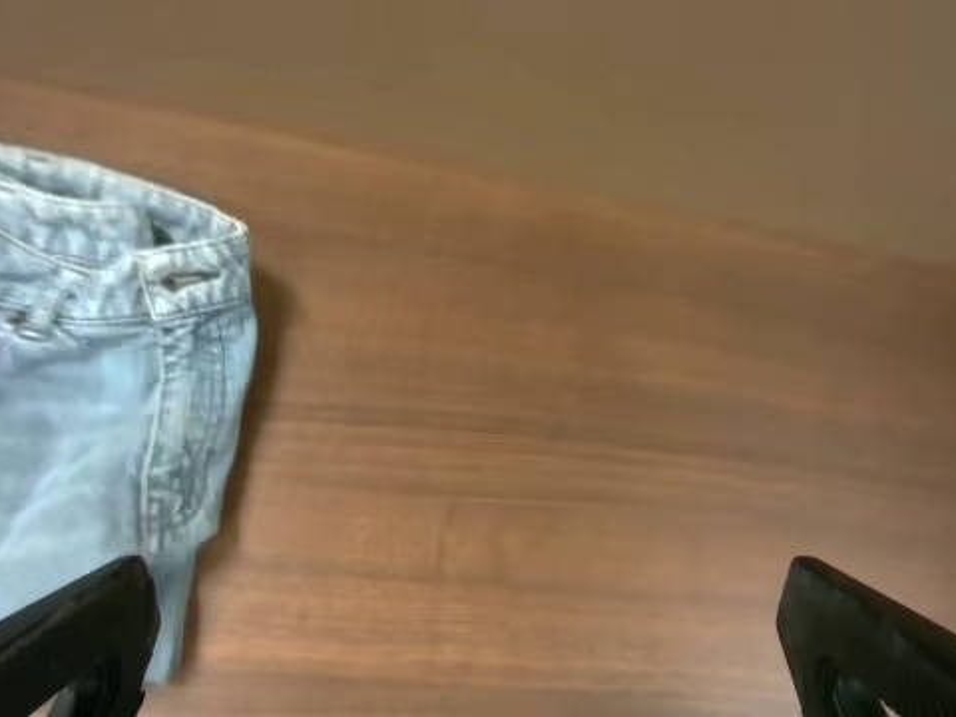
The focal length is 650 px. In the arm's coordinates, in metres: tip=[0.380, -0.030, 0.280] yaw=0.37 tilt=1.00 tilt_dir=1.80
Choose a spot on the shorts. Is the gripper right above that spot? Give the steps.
Shorts: pixel (14, 399)
Spot straight below the gripper: (345, 695)
Error right in the image ≈ -0.191 m
Error up in the image ≈ 0.133 m
Image right, in the arm's axes = (cos(yaw), sin(yaw)) = (cos(0.37), sin(0.37)) = (0.932, 0.362)
Image up, in the arm's axes = (-sin(yaw), cos(yaw)) = (-0.362, 0.932)
Move = error right * image right + error up * image up = -0.191 * (0.932, 0.362) + 0.133 * (-0.362, 0.932) = (-0.226, 0.055) m
Goal = tip + move = (0.380, -0.030) + (-0.226, 0.055) = (0.154, 0.025) m
Length of the move = sqrt((-0.226)^2 + 0.055^2) = 0.233 m
Lined up (within 0.02 m)? 0.233 >= 0.02, so no
